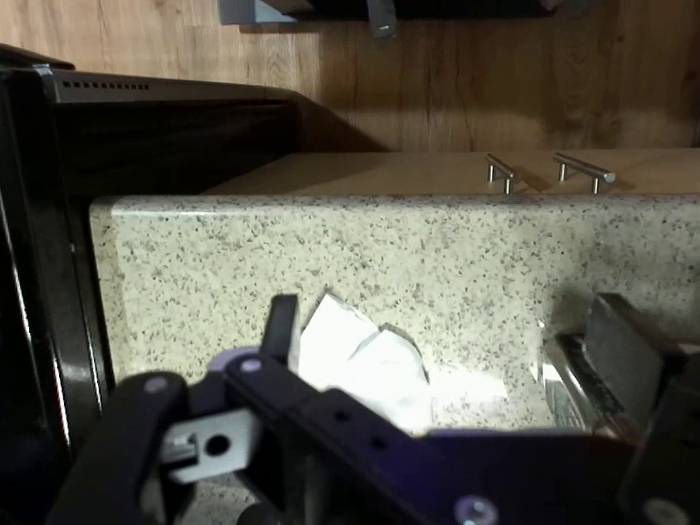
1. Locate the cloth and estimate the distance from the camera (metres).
(363,364), 0.420 meters
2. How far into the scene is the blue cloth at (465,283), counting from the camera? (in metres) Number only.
No blue cloth in view
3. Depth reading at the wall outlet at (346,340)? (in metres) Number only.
Wall outlet not found
